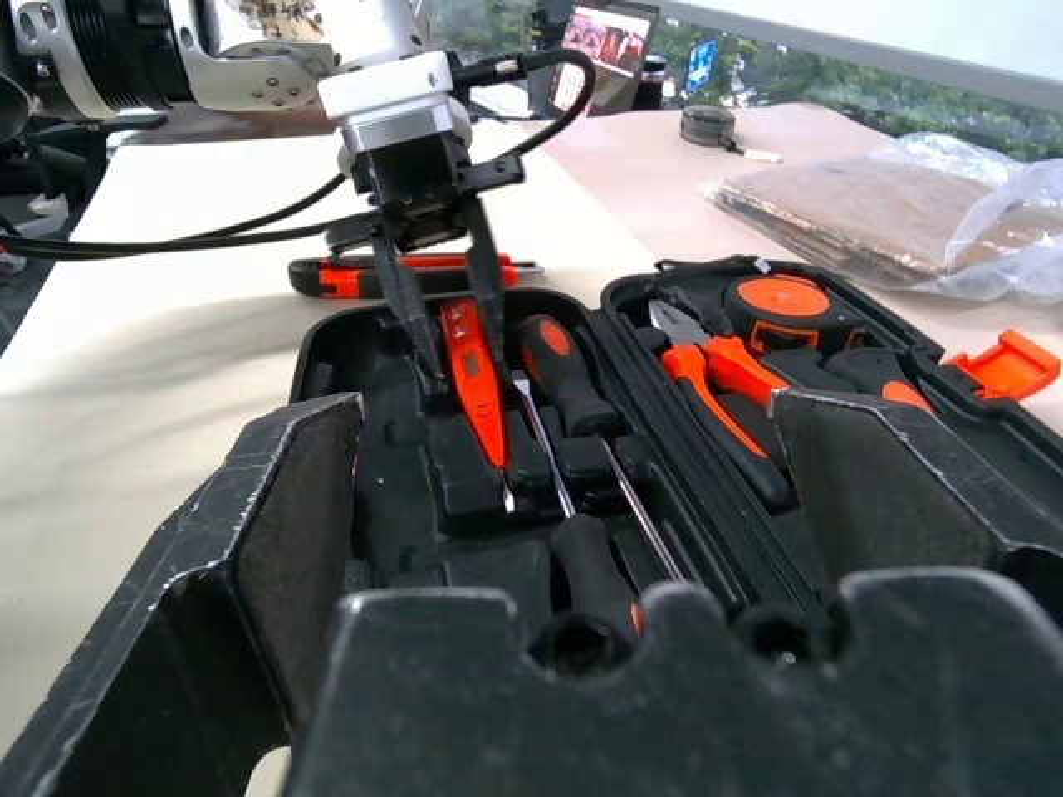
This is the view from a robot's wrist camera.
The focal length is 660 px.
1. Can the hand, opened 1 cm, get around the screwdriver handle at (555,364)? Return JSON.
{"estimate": false}
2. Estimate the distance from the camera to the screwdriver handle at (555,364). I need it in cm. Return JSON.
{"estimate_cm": 30.1}
